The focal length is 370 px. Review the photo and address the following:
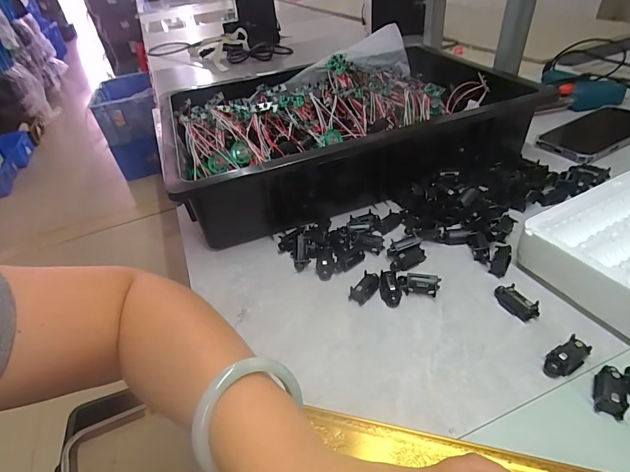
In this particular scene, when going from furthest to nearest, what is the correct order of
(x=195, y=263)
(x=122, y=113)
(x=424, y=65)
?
(x=122, y=113)
(x=424, y=65)
(x=195, y=263)

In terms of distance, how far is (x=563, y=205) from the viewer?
1.115ft

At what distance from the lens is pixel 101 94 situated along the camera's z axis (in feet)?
7.98

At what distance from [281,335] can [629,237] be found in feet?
1.01

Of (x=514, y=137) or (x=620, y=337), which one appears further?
(x=514, y=137)

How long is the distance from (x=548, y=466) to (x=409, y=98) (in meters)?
0.45

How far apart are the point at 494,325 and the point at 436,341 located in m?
0.05

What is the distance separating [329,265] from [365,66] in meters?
0.42

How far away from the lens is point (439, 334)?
0.30 m

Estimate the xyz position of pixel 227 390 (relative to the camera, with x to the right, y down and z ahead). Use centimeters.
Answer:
(-4.8, 8.5, 20.5)

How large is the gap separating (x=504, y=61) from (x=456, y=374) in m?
0.52

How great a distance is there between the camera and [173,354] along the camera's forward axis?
236mm

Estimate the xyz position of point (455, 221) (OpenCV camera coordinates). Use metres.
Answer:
(0.150, -0.016, 0.399)

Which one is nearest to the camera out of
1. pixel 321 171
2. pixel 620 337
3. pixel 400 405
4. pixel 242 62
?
pixel 400 405

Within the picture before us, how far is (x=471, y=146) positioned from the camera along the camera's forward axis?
46.4 centimetres

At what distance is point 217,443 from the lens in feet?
0.60

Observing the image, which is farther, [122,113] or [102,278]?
[122,113]

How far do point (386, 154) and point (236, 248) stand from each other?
0.20 m

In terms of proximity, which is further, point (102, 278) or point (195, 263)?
point (195, 263)

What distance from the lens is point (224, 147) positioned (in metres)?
0.47

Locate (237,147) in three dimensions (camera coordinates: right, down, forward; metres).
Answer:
(-0.095, -0.109, 0.459)

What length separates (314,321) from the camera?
32.4 centimetres

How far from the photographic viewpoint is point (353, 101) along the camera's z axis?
1.759 feet
